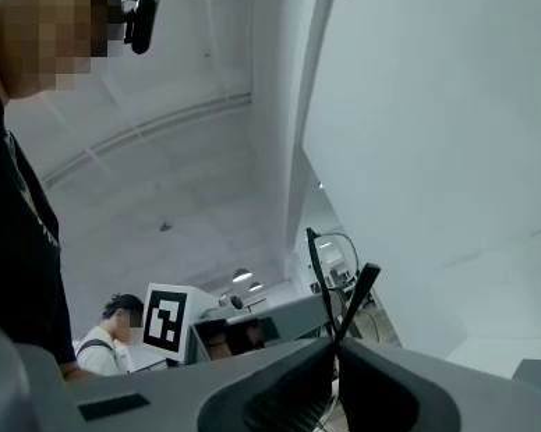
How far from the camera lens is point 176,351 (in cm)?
15.2

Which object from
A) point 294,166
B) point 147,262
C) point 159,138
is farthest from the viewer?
point 147,262

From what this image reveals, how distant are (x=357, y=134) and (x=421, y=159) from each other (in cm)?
35.0

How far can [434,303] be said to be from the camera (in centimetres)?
60.0

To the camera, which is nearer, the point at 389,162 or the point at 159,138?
the point at 389,162

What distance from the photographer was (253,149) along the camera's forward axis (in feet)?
11.39

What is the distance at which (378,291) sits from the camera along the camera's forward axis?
104.2 centimetres

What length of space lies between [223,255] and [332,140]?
566.0 centimetres

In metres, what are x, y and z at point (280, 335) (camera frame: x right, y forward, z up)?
(0.004, 0.158, -0.097)

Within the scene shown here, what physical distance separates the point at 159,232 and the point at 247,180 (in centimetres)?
215.2

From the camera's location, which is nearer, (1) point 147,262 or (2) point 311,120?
(2) point 311,120

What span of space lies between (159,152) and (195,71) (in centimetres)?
126.3

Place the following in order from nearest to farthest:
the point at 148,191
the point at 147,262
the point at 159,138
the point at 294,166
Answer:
the point at 294,166 → the point at 159,138 → the point at 148,191 → the point at 147,262

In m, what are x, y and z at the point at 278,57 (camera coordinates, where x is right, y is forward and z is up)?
(-0.008, 1.359, 1.129)

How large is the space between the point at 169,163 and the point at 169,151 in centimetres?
25.0

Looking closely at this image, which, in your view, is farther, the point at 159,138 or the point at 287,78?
the point at 159,138

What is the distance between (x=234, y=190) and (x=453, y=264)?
13.463 ft

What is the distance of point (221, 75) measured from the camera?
2101mm

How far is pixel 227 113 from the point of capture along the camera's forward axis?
2.49 meters

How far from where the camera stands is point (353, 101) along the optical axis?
75.0 centimetres

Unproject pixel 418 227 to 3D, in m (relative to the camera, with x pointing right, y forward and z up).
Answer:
(0.503, 0.599, -0.035)

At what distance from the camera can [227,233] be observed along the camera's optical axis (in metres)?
5.61

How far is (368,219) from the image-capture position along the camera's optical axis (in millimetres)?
921
